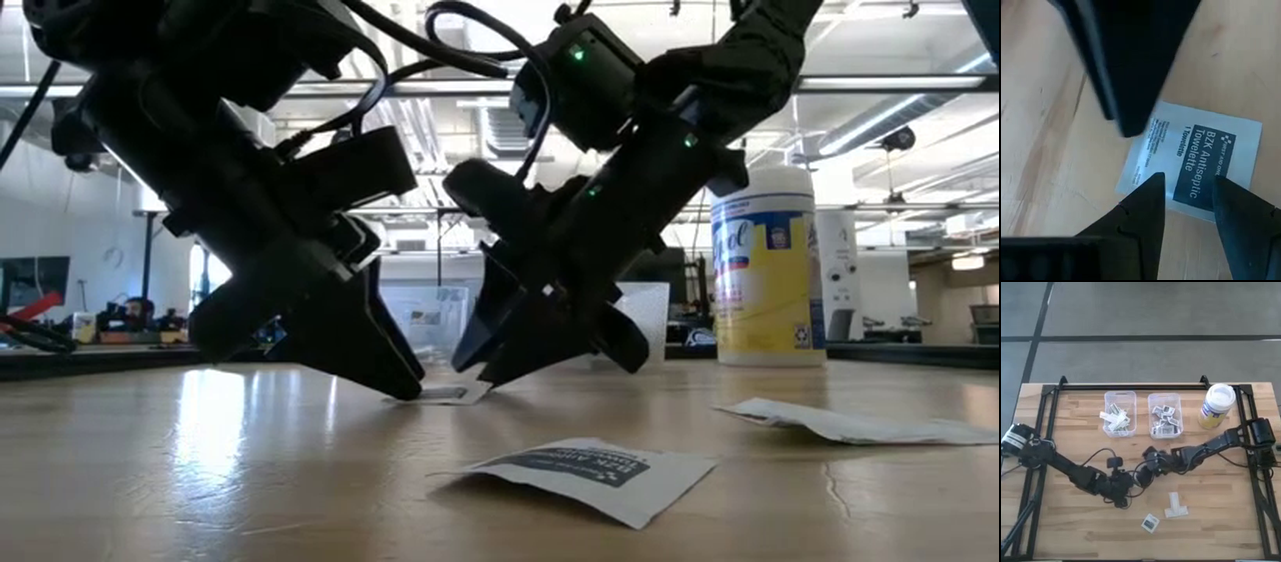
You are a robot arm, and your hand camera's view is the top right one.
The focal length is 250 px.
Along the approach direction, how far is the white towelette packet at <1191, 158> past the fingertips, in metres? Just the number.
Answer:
0.010
